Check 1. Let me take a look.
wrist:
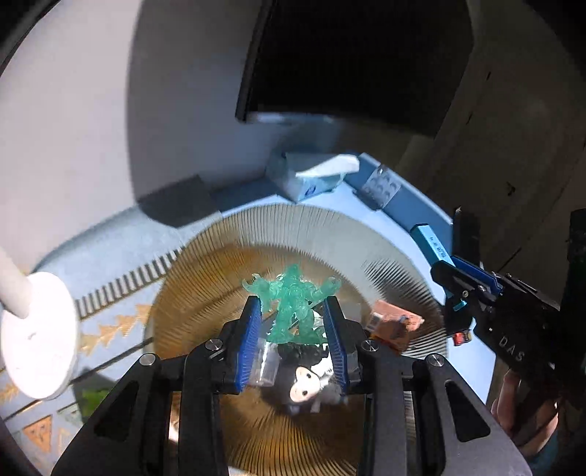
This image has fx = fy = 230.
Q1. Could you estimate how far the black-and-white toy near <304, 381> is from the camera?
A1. The camera is 0.159 metres from the black-and-white toy near <304, 381>.

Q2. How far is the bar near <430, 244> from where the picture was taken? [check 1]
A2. 0.156 metres.

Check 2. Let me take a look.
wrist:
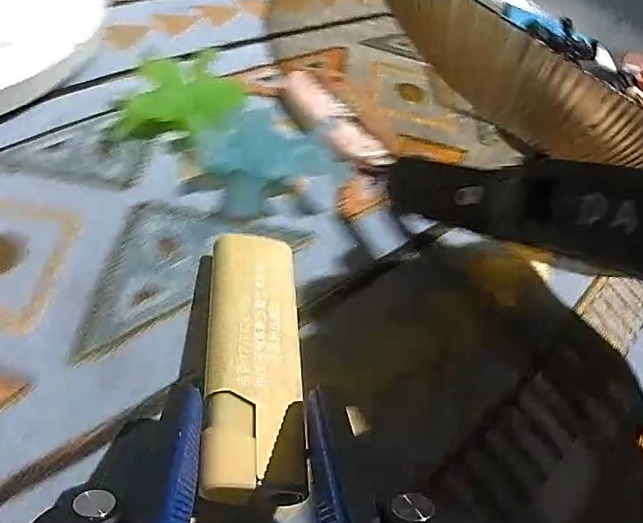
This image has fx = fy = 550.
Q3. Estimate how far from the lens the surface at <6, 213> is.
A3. The camera is 0.154 metres from the surface at <6, 213>.

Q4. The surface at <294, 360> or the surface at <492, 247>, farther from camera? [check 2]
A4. The surface at <492, 247>.

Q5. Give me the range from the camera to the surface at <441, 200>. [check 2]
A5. 0.136 metres from the camera.

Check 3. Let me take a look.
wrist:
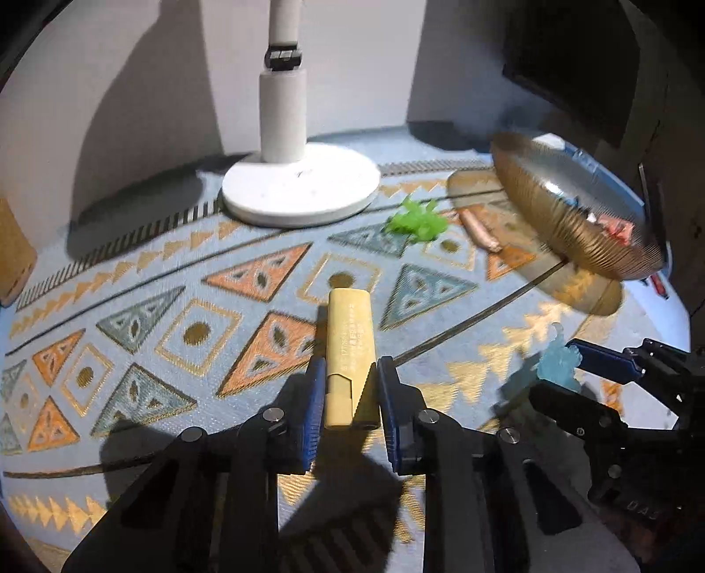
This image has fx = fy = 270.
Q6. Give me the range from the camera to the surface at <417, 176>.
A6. Roughly 0.290 metres.

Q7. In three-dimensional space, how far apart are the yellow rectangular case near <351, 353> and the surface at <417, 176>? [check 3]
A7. Best guess: 0.247 metres.

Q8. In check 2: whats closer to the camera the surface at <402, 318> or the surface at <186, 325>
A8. Should be the surface at <186, 325>.

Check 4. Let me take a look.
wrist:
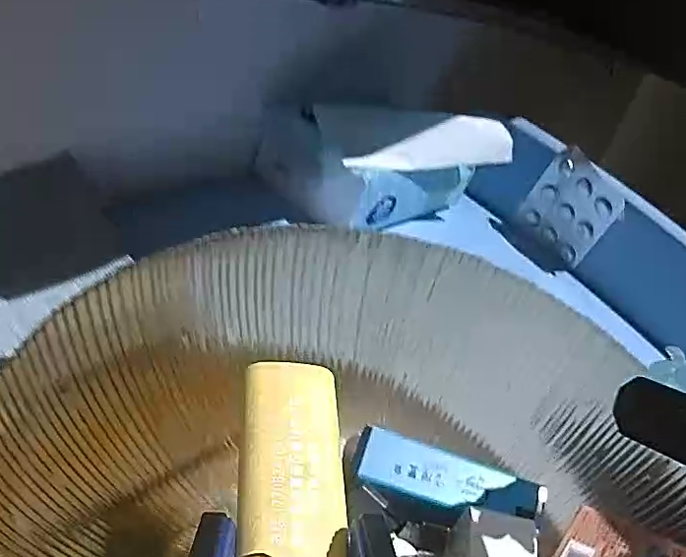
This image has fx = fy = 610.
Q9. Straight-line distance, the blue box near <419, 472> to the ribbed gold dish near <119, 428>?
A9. approx 0.111 metres

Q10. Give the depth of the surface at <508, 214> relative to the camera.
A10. Estimated at 0.482 metres.

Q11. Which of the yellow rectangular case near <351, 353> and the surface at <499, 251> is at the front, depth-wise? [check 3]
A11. The nearer one is the yellow rectangular case near <351, 353>.

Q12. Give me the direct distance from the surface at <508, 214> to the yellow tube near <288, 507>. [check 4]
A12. Approximately 0.406 metres.

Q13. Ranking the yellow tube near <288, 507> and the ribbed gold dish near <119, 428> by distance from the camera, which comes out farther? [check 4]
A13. The ribbed gold dish is the more distant one.

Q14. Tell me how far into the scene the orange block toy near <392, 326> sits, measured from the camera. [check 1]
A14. Roughly 0.209 metres.

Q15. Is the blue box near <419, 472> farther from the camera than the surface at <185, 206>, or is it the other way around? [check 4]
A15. It's the surface at <185, 206>.

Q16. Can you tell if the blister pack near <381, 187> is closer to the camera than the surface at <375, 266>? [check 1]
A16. no

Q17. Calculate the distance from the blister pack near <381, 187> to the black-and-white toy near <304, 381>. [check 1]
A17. Roughly 0.393 metres in a straight line.

